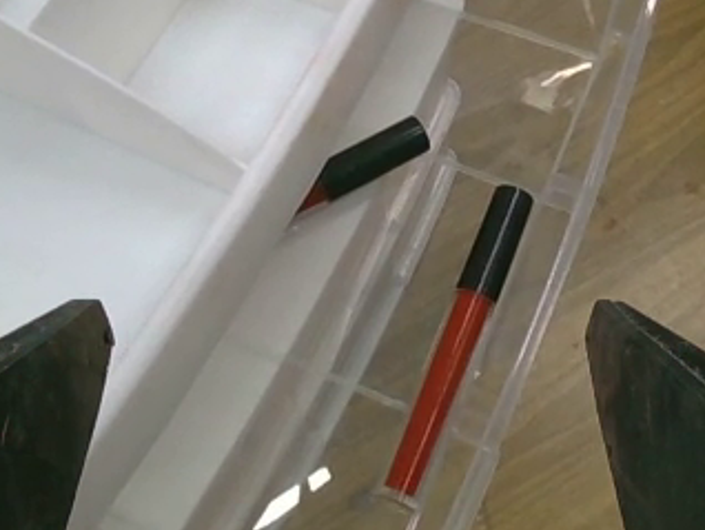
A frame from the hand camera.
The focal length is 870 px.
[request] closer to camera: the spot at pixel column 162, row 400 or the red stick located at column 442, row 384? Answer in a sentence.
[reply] It's the spot at pixel column 162, row 400.
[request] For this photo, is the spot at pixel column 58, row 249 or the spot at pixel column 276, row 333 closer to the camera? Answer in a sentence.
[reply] The spot at pixel column 58, row 249 is closer.
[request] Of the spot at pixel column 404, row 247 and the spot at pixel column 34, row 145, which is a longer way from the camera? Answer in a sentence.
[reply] It's the spot at pixel column 404, row 247.
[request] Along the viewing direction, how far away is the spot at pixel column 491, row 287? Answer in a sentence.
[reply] I'd say 26.8 cm.
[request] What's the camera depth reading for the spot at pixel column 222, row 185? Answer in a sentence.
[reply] The depth is 22.3 cm.
